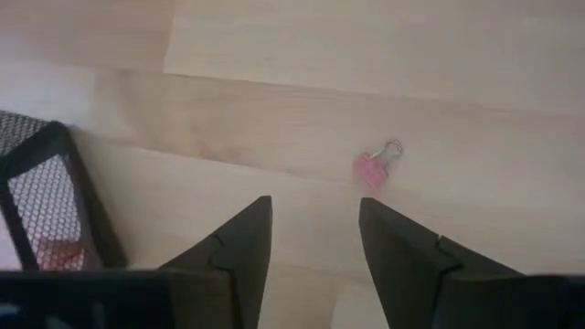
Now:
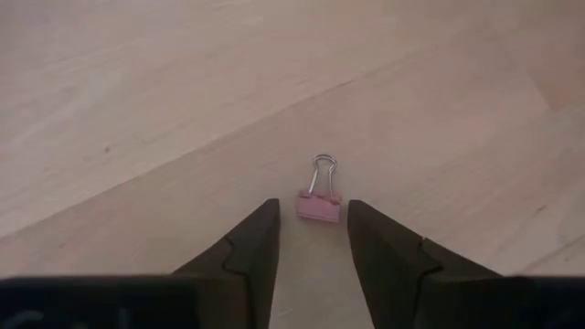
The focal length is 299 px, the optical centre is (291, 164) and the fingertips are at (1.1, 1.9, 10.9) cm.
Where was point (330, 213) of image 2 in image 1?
[375, 179]
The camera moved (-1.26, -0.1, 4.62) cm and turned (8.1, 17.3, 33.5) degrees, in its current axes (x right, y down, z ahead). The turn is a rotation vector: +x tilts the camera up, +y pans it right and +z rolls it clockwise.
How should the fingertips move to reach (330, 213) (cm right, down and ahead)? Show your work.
Same point in image 1: (375, 179)
Lens distortion: small
Corrected for the turn = (375, 179) rotated by (-8.1, -17.3, -33.5) degrees = (294, 196)
Disparity in x = 294 − 330 = -36 px
Pixels from centre = 294 − 291 = 3 px
Depth = (focal length × move right − pixels from centre × move ahead) ÷ disparity = (299 × (-1.26) − 3 × 4.62) ÷ (-36) = (-376.74 − 13.86) ÷ (-36) = -390.6 ÷ (-36) = 10.9 cm
Right of the camera = (x − centre x) × depth ÷ focal length = (330 − 291) × 10.9 ÷ 299 = 1.4 cm
Down from the camera = (y − centre y) × depth ÷ focal length = (213 − 164) × 10.9 ÷ 299 = 1.8 cm
From the fingertips = (right, down, depth) − fingertips = (1.4, 1.8, 10.9) − (1.1, 1.9, 10.9) = (0.3, -0.1, 0.0) cm
If I closed now, would that point be between the fingertips? yes
